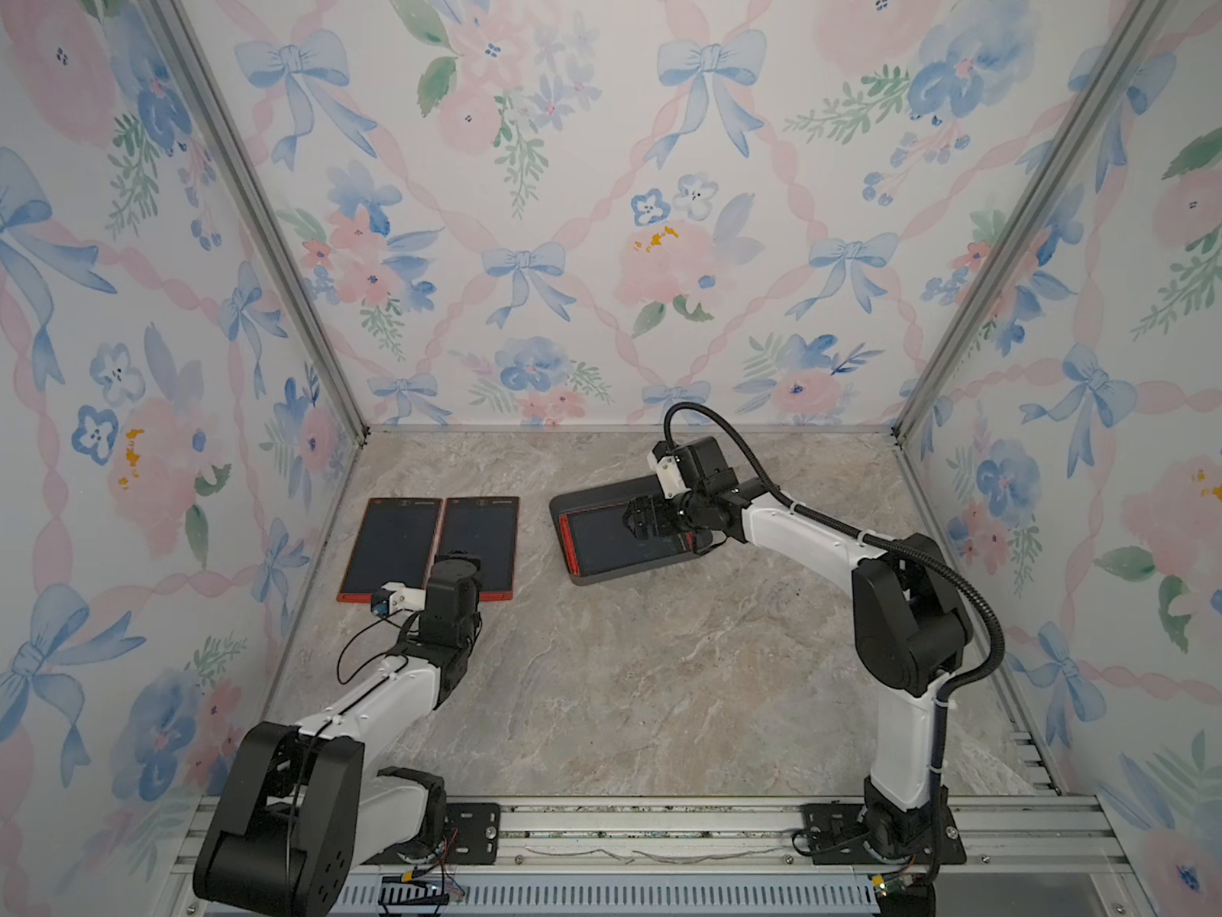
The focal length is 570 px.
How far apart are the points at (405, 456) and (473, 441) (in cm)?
14.1
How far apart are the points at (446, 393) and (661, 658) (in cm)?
69.2
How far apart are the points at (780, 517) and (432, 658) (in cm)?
42.9
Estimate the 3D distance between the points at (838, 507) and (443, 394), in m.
0.833
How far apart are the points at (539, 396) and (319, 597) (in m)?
0.566
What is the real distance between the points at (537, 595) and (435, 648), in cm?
32.0
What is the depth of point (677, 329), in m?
1.079
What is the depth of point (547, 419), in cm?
125.2
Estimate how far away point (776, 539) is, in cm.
66.5
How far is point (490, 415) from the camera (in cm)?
123.6
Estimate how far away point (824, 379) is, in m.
1.175
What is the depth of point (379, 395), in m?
1.198
